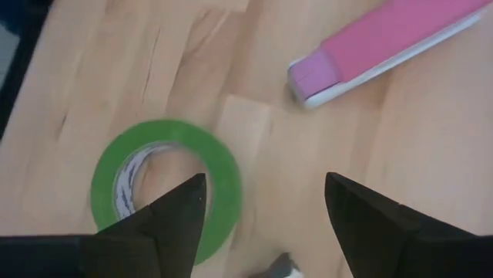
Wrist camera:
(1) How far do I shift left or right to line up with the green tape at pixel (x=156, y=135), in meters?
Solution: left: 0.081m
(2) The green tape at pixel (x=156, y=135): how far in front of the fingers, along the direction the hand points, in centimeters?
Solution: approximately 9.5cm
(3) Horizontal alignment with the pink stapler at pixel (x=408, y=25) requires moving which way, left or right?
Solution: right
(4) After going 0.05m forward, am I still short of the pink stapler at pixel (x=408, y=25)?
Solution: yes
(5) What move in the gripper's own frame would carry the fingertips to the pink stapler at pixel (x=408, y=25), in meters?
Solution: right: 0.093m / up: 0.069m / forward: 0.077m
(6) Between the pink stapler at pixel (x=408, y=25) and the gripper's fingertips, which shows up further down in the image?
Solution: the gripper's fingertips
